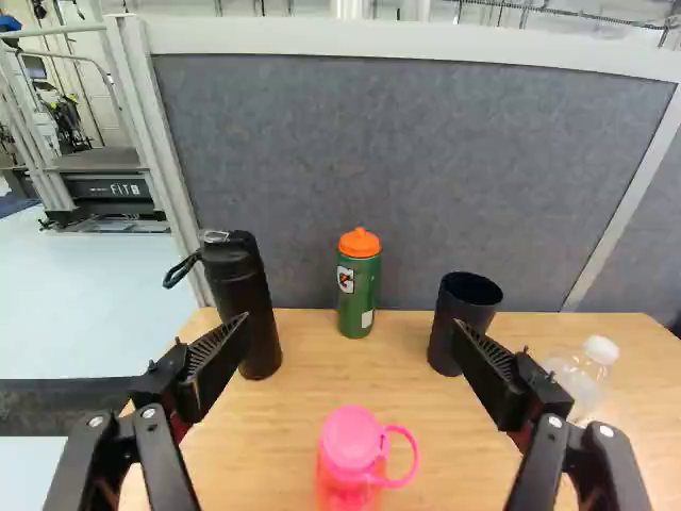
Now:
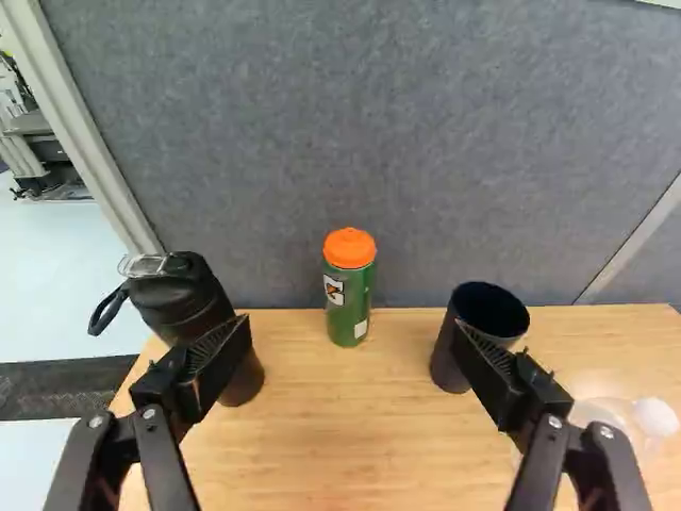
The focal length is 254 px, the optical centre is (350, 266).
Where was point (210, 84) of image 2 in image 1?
[264, 125]
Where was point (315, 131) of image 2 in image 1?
[335, 158]
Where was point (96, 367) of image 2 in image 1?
[102, 386]
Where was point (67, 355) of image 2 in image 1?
[75, 373]
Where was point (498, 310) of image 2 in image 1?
[481, 296]
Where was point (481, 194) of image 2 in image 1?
[463, 209]
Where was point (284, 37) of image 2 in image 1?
[318, 96]
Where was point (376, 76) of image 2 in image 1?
[380, 121]
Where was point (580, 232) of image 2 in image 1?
[550, 244]
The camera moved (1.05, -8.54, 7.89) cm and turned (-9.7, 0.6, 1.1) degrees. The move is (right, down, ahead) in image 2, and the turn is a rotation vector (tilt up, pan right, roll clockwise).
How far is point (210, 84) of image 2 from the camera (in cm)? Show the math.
Same point in image 1: (264, 125)
Lens distortion: small
Without the rotation = (264, 125) rotated by (9.7, -0.6, -1.1) degrees = (247, 64)
Shift in x = 247 - 210 = 37 px
Pixels from centre = 247 - 350 = -103 px
Depth = (focal length * move right - pixels from centre * move ahead) / shift = (254 * 1.05 - (-103) * 7.89) / 37 = (266.7 - (-812.67)) / 37 = 1079.37 / 37 = 29.2 cm
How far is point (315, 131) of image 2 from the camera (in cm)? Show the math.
Same point in image 1: (335, 158)
Lens distortion: small
Without the rotation = (335, 158) rotated by (9.7, -0.6, -1.1) degrees = (328, 103)
Shift in y = 103 - 131 = -28 px
Pixels from centre = 103 - 266 = -163 px
Depth = (focal length * move down - pixels from centre * move ahead) / shift = (254 * (-8.54) - (-163) * 7.89) / (-28) = (-2169.16 - (-1286.07)) / (-28) = -883.09 / (-28) = 31.5 cm
